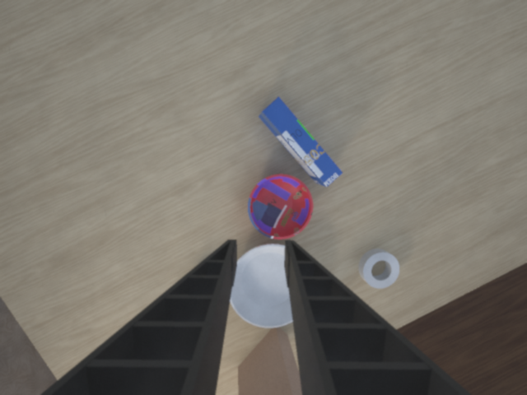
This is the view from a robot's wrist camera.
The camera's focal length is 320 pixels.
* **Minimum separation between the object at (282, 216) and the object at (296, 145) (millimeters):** 17mm
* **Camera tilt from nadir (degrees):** 10 degrees
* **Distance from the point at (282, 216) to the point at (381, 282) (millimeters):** 184mm
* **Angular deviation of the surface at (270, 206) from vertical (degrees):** 90 degrees
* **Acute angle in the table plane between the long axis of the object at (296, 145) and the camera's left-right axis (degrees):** 48 degrees
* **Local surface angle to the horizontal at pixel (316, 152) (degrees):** 0 degrees
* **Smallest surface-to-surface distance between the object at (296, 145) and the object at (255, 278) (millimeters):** 99mm
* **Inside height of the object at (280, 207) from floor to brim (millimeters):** 28mm
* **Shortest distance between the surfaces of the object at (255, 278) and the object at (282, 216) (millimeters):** 8mm
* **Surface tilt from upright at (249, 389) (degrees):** 0 degrees
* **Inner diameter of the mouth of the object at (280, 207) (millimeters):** 86mm
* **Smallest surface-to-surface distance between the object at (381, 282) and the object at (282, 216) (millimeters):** 114mm
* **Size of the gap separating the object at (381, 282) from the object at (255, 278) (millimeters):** 80mm
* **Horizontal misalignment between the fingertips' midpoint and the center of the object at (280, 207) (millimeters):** 64mm
